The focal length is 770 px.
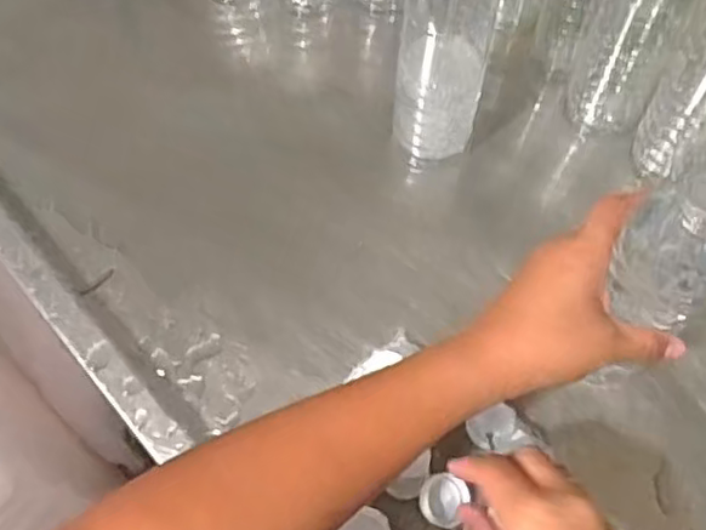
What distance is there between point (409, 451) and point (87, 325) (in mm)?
267

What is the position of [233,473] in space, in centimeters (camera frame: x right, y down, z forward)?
(-5.4, 9.3, 35.4)

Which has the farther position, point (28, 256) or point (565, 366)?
point (28, 256)

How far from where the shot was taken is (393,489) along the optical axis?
0.489 metres

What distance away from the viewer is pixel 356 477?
1.226 ft

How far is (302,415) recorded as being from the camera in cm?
38.1

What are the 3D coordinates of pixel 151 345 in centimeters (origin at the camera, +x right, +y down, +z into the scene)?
(-14.0, 5.5, 54.2)

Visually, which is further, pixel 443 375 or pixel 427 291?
pixel 427 291

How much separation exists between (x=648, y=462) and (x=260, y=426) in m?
0.280

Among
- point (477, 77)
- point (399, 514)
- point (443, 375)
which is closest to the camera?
point (443, 375)

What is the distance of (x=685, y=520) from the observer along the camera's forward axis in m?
0.497

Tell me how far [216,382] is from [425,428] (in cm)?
19.2

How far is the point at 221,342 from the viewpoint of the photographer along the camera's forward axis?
1.784ft

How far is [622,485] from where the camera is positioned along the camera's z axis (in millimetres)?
505

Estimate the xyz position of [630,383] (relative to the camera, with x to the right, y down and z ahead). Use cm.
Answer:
(19.1, 8.1, 53.7)

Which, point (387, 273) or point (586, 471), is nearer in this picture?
point (586, 471)

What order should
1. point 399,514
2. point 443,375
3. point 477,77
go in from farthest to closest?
point 477,77 > point 399,514 > point 443,375

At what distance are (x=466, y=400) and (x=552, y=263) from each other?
9.0 centimetres

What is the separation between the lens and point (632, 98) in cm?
60.3

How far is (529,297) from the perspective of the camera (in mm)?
414

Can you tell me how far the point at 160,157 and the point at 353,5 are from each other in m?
0.225

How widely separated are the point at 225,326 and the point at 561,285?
250 millimetres

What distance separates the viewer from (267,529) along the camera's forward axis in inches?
13.86
